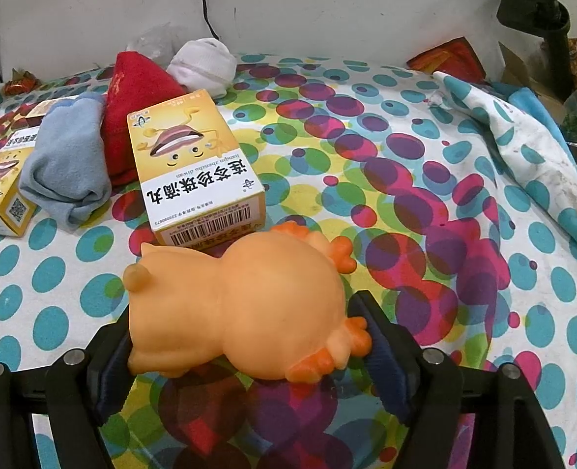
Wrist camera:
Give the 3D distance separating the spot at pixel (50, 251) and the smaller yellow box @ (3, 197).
5 centimetres
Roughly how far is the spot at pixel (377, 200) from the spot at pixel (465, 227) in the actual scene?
5 centimetres
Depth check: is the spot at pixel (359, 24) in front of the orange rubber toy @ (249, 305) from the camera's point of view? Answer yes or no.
no
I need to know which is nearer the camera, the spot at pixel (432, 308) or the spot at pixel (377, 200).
the spot at pixel (432, 308)
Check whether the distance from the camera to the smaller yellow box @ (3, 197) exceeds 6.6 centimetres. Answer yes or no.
yes
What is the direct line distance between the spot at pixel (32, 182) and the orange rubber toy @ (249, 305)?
13 centimetres
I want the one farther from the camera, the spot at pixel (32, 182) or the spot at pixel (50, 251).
the spot at pixel (50, 251)
